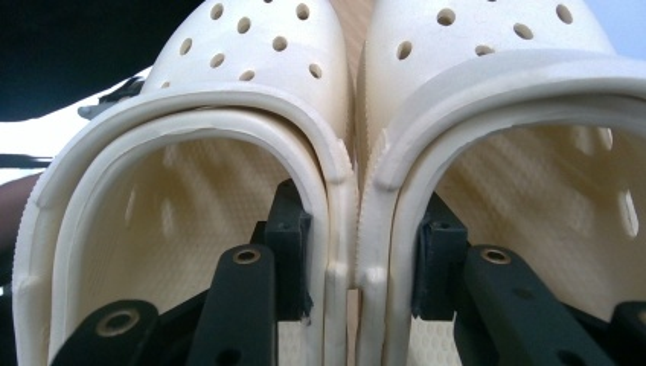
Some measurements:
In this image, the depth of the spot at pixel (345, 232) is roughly 8.6 centimetres.
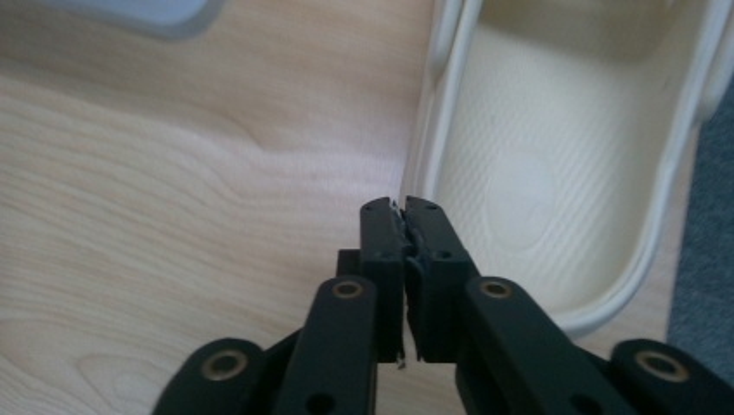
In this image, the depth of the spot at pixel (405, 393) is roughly 15.7 centimetres.
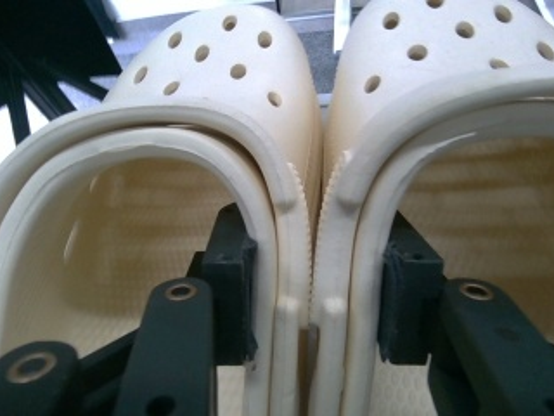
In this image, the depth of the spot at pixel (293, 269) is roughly 8.4 centimetres.
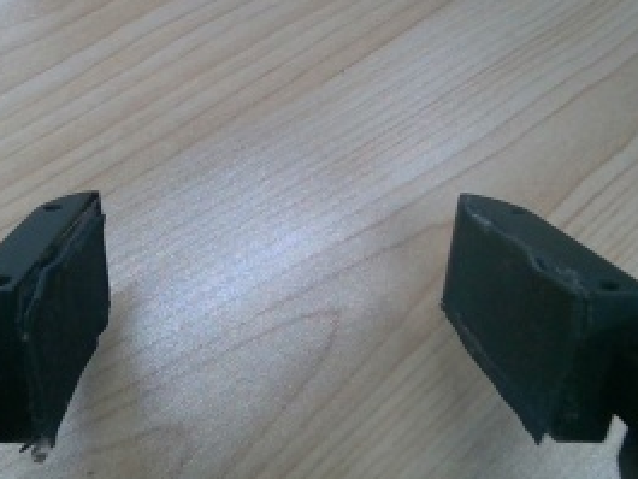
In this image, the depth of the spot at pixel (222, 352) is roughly 10.9 centimetres.
